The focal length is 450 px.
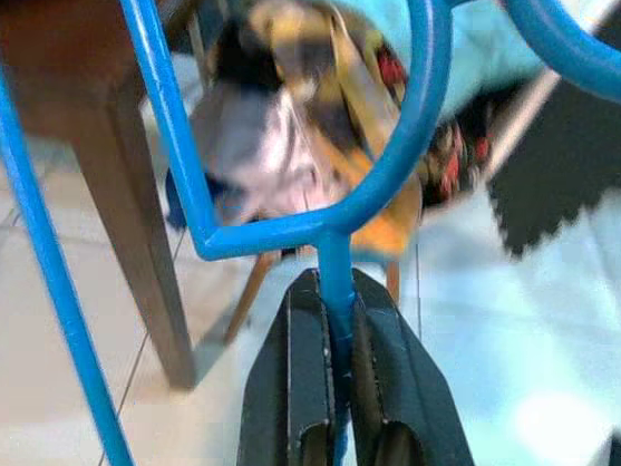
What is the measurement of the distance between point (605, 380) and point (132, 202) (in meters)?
0.94

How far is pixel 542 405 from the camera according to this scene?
2.785ft

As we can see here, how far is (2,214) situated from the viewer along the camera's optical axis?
0.98 meters

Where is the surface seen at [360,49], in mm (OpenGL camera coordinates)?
(51, 187, -454)

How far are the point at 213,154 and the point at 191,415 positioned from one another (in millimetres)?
498

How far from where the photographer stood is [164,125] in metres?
0.10

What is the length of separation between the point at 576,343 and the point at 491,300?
0.18 m

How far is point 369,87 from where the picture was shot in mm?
462

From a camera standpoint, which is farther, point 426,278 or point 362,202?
point 426,278

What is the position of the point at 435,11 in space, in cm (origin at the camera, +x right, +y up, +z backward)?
(2.1, 3.6, -7.4)

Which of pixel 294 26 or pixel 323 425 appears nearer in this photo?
pixel 323 425

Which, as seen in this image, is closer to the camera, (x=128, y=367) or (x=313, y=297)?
(x=313, y=297)

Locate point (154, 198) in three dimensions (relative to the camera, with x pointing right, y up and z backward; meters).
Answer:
(-0.158, 0.035, -0.449)

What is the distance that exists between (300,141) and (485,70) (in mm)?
231

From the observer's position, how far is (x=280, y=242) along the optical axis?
0.09 m

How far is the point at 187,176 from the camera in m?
0.10

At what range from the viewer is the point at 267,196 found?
553 mm

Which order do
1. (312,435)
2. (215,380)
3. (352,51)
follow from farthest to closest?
1. (215,380)
2. (352,51)
3. (312,435)

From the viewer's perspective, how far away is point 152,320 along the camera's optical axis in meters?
0.60

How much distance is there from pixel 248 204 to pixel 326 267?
482mm

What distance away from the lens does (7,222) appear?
97.5cm

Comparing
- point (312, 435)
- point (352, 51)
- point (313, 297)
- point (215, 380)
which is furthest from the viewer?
point (215, 380)

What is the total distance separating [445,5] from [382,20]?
43.0 cm
